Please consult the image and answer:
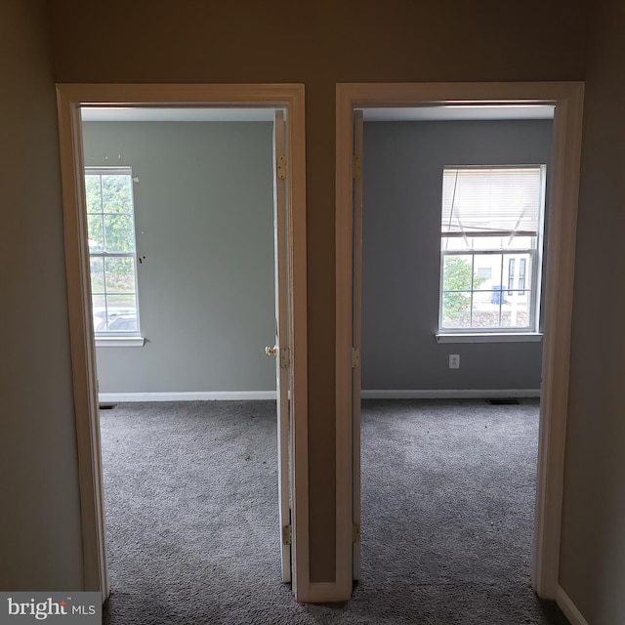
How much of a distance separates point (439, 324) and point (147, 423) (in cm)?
267

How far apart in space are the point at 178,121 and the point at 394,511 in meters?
3.50

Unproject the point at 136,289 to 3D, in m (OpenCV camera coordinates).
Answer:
(-1.57, -0.20, 4.64)

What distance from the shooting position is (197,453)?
365 centimetres

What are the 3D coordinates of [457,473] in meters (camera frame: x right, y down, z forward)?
(0.92, 1.02, 3.33)

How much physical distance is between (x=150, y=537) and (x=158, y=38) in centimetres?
226

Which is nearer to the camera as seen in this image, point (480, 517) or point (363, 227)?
point (480, 517)

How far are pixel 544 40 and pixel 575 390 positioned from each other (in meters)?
1.29

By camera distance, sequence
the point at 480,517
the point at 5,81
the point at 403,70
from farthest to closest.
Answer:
the point at 480,517 → the point at 403,70 → the point at 5,81

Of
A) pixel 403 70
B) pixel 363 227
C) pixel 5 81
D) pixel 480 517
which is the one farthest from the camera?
pixel 363 227

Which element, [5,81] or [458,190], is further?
[458,190]

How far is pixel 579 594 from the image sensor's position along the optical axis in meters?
1.99

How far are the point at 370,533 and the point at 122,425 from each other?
2.36m

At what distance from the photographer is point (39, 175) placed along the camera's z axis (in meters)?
1.73

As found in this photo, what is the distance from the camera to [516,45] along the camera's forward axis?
1.88 m

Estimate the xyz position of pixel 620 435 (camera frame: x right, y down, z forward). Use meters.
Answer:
(1.02, 0.41, 1.73)

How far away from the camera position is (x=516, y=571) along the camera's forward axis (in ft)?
7.72

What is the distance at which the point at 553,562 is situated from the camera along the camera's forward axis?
2.15 metres

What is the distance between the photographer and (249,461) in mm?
3514

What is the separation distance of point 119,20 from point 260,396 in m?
3.46

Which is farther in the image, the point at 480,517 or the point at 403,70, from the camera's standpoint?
the point at 480,517

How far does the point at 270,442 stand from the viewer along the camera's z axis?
12.5 ft

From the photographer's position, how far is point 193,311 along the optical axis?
4676mm
